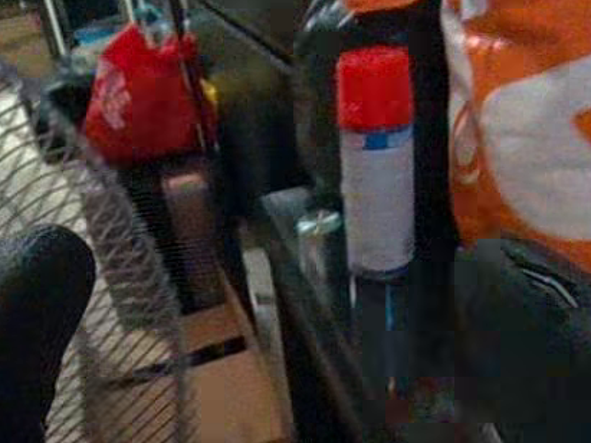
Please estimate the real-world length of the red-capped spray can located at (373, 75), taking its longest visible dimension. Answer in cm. Approximately 20.6cm.
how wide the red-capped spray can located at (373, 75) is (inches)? It measures about 2.4in.
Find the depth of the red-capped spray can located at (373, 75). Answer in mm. The depth is 454mm.
